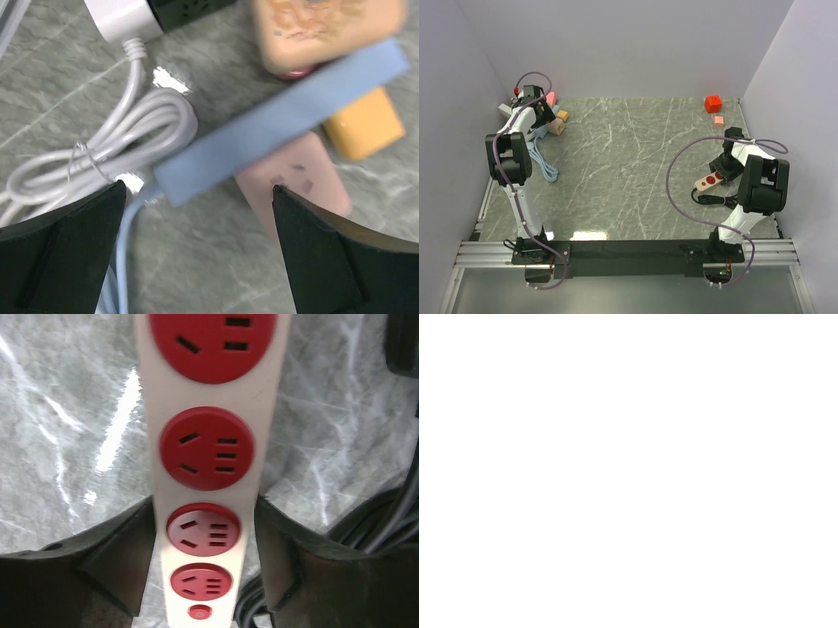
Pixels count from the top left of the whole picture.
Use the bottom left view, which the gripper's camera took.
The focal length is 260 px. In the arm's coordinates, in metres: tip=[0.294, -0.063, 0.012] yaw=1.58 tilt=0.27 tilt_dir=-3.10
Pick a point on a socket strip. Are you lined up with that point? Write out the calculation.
Socket strip: pixel (209, 394)
Where the gripper would land: (204, 501)
Offset right in the picture ~ 0.005 m
Offset up in the picture ~ 0.072 m
Picture right, in the arm's axes = (cos(yaw), sin(yaw)) = (cos(1.58), sin(1.58)) = (-0.009, 1.000)
Picture up, in the arm's axes = (-sin(yaw), cos(yaw)) = (-1.000, -0.009)
Move = offset right * picture right + offset up * picture up = 0.005 * (-0.009, 1.000) + 0.072 * (-1.000, -0.009) = (-0.072, 0.004) m
Target = tip + move = (0.294, -0.063) + (-0.072, 0.004) = (0.222, -0.059) m
Distance to move = sqrt((-0.072)**2 + 0.004**2) = 0.072 m
Lined up (within 0.02 m)? 0.072 >= 0.02, so no
